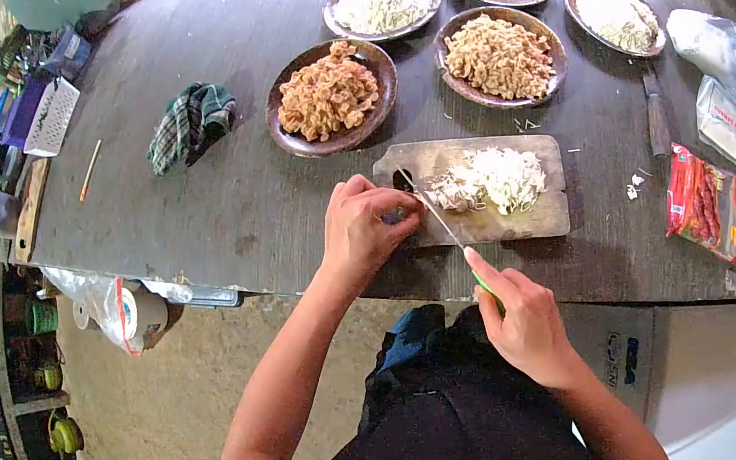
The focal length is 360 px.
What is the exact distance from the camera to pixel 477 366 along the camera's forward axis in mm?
415

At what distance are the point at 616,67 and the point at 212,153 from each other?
648mm

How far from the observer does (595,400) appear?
27.1cm

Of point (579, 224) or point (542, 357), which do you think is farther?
point (579, 224)

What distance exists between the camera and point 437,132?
456 millimetres

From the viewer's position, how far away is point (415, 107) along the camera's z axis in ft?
1.53

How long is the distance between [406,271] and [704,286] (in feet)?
1.44

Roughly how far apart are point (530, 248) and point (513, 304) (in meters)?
0.13

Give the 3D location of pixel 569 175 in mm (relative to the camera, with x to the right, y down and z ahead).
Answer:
(258, -77, 409)

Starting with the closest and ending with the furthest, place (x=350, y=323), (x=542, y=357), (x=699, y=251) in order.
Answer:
(x=542, y=357), (x=699, y=251), (x=350, y=323)

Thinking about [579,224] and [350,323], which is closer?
[579,224]

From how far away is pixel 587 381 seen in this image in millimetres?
284

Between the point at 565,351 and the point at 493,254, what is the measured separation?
15.5 centimetres

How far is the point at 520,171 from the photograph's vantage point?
1.263 feet

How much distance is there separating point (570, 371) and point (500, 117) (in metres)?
0.33

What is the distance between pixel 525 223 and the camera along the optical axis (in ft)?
1.29

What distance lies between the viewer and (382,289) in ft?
1.48

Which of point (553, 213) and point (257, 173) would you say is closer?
point (553, 213)

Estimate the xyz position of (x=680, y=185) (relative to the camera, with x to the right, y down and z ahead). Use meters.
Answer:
(0.428, -0.075, 0.356)

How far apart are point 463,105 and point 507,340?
0.31m

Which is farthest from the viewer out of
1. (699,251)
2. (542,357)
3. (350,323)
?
(350,323)

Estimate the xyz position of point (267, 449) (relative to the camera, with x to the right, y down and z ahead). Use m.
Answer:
(-0.109, 0.208, 0.293)

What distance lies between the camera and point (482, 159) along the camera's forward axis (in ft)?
1.37
